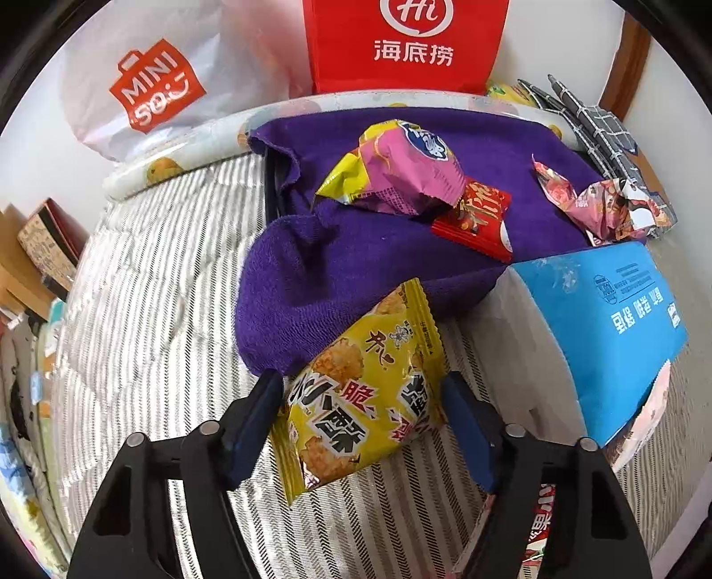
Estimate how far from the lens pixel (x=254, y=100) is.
21.1 cm
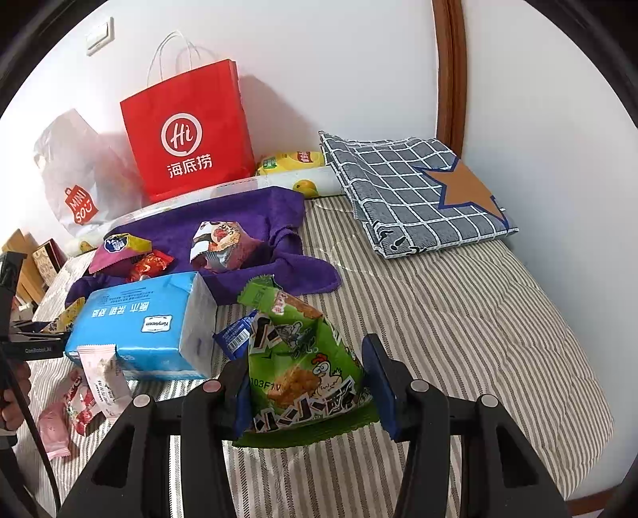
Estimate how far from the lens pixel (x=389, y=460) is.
12.8 cm
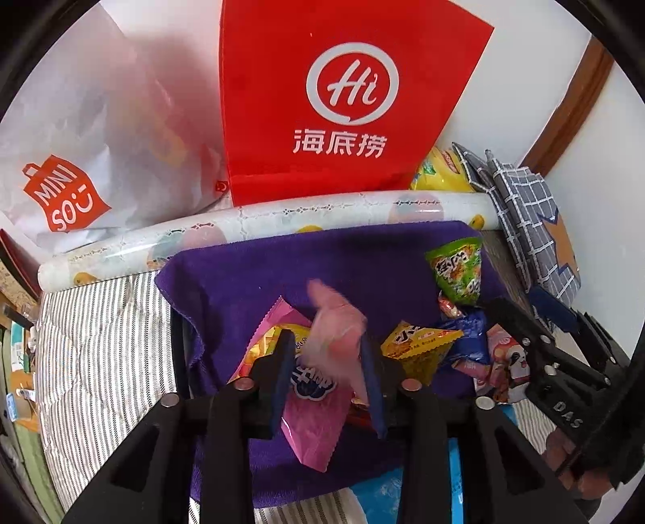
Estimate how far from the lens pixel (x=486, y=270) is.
25.7 cm
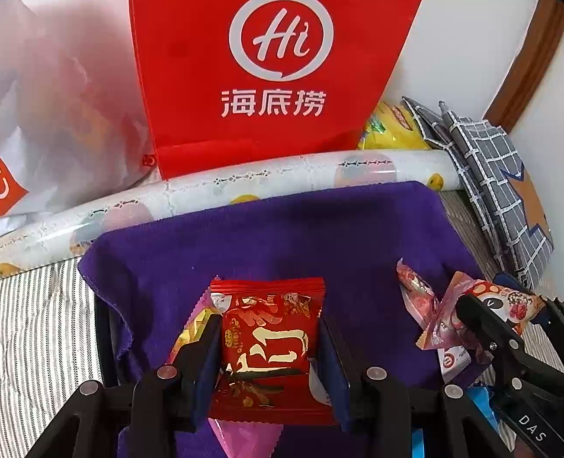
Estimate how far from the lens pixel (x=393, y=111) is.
35.0 cm
